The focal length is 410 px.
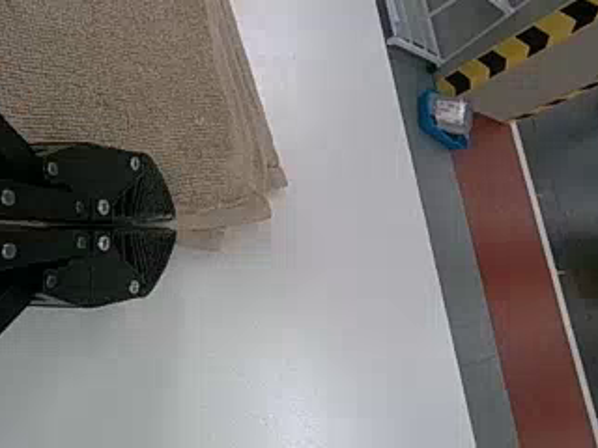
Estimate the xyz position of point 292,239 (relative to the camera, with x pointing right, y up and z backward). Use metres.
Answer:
(-0.004, -0.010, -0.268)

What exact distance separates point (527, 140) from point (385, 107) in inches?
114.08

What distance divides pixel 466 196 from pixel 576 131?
2.408 m

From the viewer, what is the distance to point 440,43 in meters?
2.093

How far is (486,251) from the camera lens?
79.53 inches

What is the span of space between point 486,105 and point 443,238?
3.247ft

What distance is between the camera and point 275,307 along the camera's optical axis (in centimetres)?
24.8

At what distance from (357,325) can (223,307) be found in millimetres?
99

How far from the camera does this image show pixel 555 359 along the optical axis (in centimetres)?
219.4

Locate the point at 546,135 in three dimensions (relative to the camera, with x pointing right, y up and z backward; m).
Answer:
(1.914, 0.687, -3.057)

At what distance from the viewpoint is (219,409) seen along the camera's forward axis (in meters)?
0.214

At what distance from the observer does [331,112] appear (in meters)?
0.323

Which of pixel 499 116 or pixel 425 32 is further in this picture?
pixel 499 116

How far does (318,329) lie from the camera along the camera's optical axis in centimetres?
26.1

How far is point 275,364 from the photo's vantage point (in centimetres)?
23.7

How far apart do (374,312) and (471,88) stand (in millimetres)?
2091

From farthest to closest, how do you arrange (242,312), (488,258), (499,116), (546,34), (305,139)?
(499,116)
(488,258)
(546,34)
(305,139)
(242,312)

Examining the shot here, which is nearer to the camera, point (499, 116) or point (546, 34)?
point (546, 34)

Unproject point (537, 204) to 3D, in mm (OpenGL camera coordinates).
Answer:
(1554, 128, -2586)

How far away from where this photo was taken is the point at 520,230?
2.337 metres

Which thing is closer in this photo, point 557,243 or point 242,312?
point 242,312

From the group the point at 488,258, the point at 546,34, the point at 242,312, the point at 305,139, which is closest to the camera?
the point at 242,312

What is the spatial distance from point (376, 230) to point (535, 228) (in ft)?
8.449
